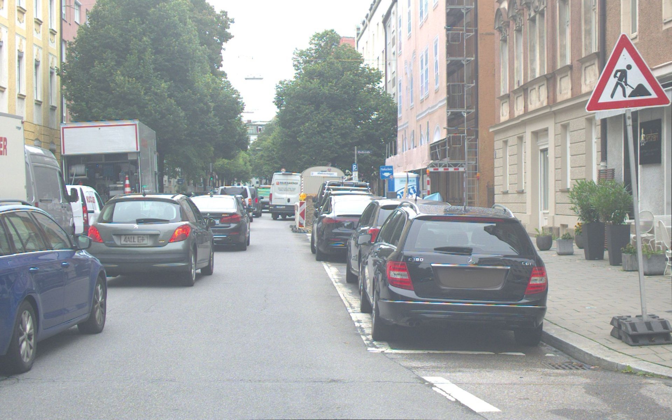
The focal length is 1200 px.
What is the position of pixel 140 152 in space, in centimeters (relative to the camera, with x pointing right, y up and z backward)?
(-636, 173, -3943)

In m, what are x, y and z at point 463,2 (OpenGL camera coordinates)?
(6.00, 9.30, -55.26)

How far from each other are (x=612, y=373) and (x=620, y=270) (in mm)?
10803

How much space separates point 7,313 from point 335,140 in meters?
62.0

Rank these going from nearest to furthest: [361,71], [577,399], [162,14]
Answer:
[577,399], [162,14], [361,71]

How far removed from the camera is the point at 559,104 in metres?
34.5

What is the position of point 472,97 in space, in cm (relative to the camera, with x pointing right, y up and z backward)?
(602, 466, -5210)

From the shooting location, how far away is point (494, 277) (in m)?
11.7

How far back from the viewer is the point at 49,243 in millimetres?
11115

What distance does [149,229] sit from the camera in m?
18.3

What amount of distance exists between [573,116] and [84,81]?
3207cm

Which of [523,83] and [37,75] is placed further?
[37,75]

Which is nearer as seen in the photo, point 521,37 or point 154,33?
point 521,37

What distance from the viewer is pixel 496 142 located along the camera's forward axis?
47090 mm

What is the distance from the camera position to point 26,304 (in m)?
9.84

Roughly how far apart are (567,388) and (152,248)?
979 centimetres

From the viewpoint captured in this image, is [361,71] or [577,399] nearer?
[577,399]

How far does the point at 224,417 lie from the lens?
325 inches

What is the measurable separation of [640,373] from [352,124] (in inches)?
2423

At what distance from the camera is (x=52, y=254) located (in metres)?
11.2

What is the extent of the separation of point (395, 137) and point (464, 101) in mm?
18276

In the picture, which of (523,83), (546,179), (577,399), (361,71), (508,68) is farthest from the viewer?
(361,71)

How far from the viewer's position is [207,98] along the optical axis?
5740cm
